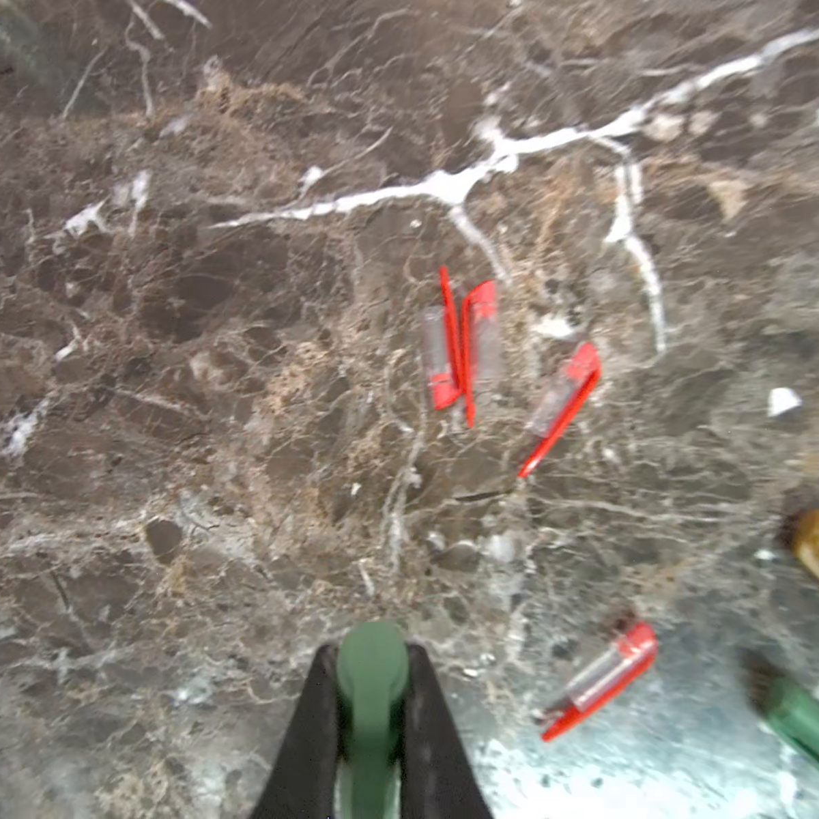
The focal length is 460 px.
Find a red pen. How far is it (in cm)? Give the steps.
Pixel: (592, 689)
Endpoints: (553, 721), (654, 634)
Span in the image = sqrt((654 - 553)**2 + (721 - 634)**2) = 133 px
Real span ~ 4.6 cm
Depth = focal length * real span / span in the image = 460 * 4.6 / 133 = 15.9 cm
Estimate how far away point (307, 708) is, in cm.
7.5
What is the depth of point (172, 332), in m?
0.195
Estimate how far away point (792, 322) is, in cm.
16.7
